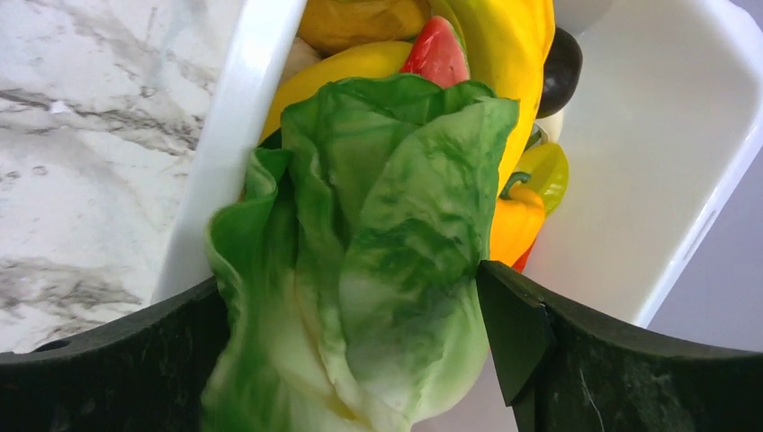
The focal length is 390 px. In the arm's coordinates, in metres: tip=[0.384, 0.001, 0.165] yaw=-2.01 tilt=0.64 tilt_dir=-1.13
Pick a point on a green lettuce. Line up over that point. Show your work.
Green lettuce: pixel (337, 375)
Where the gripper would land: (366, 266)
Offset right in the picture ≈ -0.023 m
Offset up in the picture ≈ -0.020 m
Picture right, in the arm's axes = (cos(yaw), sin(yaw)) = (cos(-2.01), sin(-2.01)) = (-0.425, -0.905)
Picture up, in the arm's axes = (-sin(yaw), cos(yaw)) = (0.905, -0.425)
Move = offset right × picture right + offset up × picture up = -0.023 × (-0.425, -0.905) + (-0.020) × (0.905, -0.425) = (-0.008, 0.029) m
New position = tip + move = (0.384, 0.001) + (-0.008, 0.029) = (0.376, 0.030) m
Distance to move = √((-0.008)² + 0.029²) = 0.030 m
Lined up before the move (within 0.02 m)? 0.030 ≥ 0.02, so no
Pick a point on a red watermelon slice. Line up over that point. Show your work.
Red watermelon slice: pixel (435, 62)
Where the gripper would land: (366, 266)
Offset right in the picture ≈ 0.054 m
Offset up in the picture ≈ 0.072 m
Picture right, in the arm's axes = (cos(yaw), sin(yaw)) = (cos(-2.01), sin(-2.01)) = (-0.425, -0.905)
Picture up, in the arm's axes = (-sin(yaw), cos(yaw)) = (0.905, -0.425)
Move = offset right × picture right + offset up × picture up = 0.054 × (-0.425, -0.905) + 0.072 × (0.905, -0.425) = (0.042, -0.079) m
New position = tip + move = (0.384, 0.001) + (0.042, -0.079) = (0.426, -0.078) m
Distance to move = √(0.042² + (-0.079)²) = 0.089 m
Lined up before the move (within 0.02 m)? 0.089 ≥ 0.02, so no
